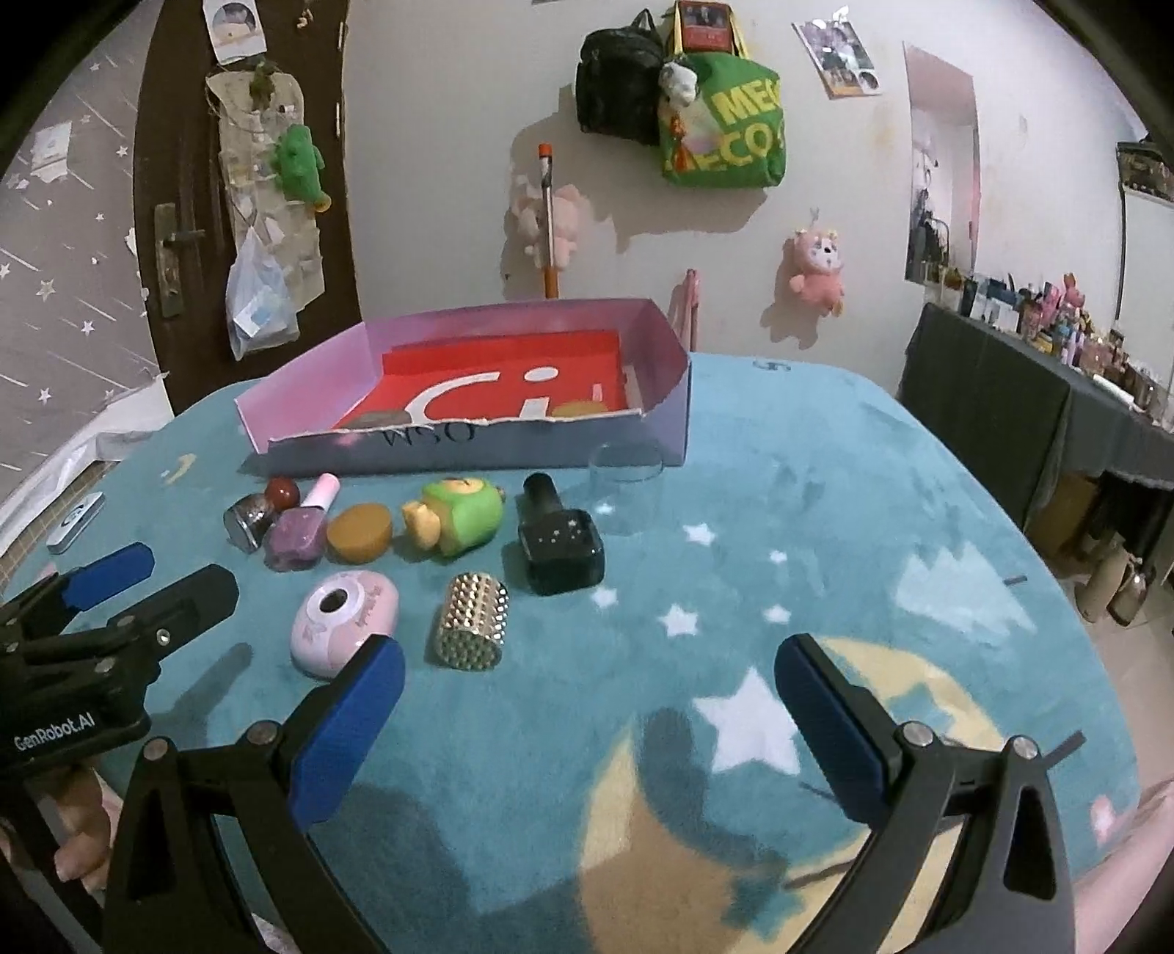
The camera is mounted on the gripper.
Check whether the width of the green toy near [458, 514] is under 2 centimeters. -> No
